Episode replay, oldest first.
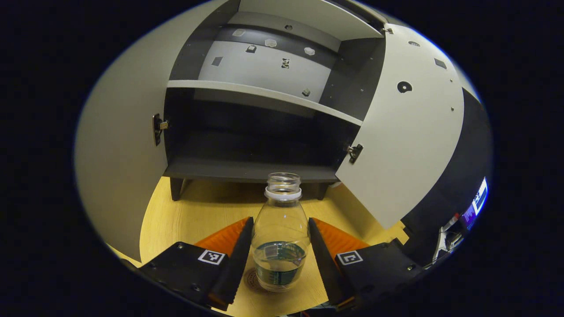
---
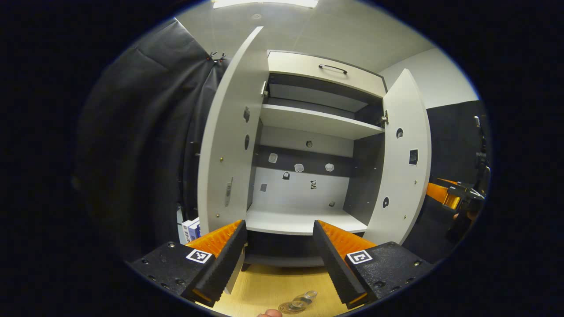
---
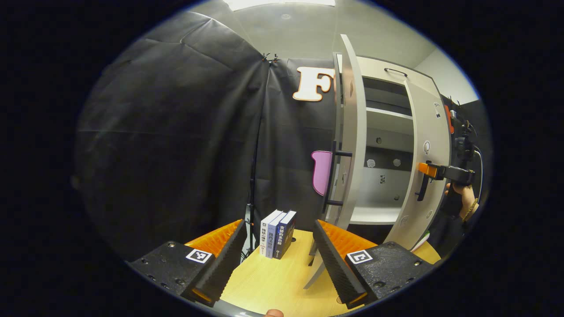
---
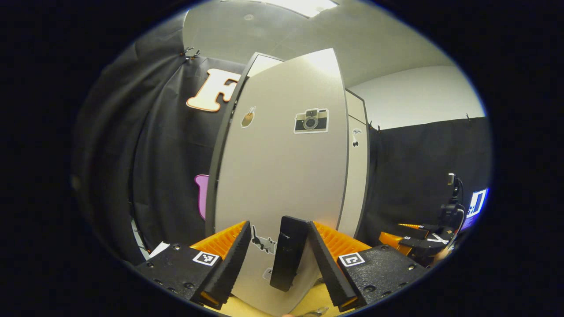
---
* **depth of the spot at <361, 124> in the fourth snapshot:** 47.5 cm.
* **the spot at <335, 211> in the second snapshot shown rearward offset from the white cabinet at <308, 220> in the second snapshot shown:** 11.5 cm.
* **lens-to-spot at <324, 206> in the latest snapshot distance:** 13.7 cm.
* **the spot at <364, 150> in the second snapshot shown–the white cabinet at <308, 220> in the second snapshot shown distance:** 41.8 cm.
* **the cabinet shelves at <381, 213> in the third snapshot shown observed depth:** 43.0 cm.
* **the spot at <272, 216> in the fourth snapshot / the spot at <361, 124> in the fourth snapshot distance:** 51.1 cm.
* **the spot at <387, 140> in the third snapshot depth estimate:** 55.9 cm.
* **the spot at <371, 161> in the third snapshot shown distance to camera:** 59.4 cm.
